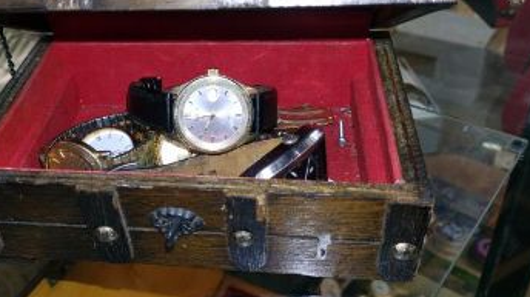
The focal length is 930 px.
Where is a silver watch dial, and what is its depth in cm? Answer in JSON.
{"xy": [213, 114], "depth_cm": 39.4}
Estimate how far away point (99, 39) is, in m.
0.44
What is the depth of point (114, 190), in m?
0.34
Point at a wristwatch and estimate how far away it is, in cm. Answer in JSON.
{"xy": [110, 146], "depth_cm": 42.6}
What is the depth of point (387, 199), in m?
0.32
